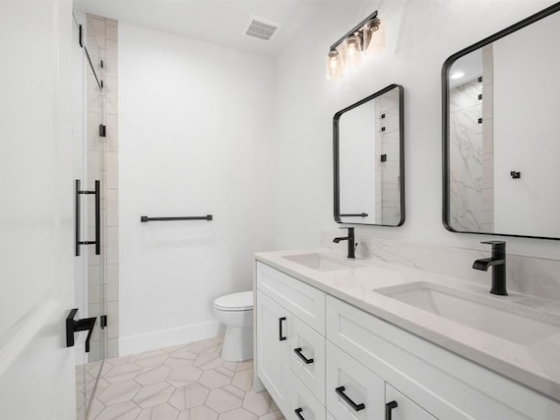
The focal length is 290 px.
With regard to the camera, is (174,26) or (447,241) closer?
(447,241)

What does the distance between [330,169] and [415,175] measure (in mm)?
699

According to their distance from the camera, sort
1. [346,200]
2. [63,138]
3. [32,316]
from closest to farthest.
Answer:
[32,316], [63,138], [346,200]

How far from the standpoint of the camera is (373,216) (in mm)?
1676

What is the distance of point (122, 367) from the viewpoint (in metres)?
2.06

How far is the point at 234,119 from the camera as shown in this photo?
2.64 meters

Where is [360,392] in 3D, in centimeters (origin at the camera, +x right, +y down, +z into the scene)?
(26, 58, 94)

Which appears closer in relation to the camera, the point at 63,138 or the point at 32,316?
the point at 32,316

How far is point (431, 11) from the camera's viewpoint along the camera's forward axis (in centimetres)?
132

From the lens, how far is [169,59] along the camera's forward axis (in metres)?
2.39

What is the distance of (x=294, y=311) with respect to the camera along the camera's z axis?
1.33 m

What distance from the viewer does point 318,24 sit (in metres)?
2.12

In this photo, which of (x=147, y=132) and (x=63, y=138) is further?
(x=147, y=132)

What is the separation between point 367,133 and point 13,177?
5.38ft

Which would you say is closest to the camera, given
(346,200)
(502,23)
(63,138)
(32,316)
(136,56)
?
(32,316)

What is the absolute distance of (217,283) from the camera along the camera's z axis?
2565 mm

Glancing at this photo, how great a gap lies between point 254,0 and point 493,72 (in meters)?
1.63

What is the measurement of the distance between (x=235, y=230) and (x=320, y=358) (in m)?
1.66

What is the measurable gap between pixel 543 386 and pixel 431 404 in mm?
263

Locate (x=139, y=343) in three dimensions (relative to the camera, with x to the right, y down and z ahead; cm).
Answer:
(-110, 105, 226)

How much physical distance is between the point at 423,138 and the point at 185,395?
195cm

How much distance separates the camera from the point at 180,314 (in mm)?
2413

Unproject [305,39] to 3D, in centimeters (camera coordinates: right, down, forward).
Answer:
(20, -133, 228)
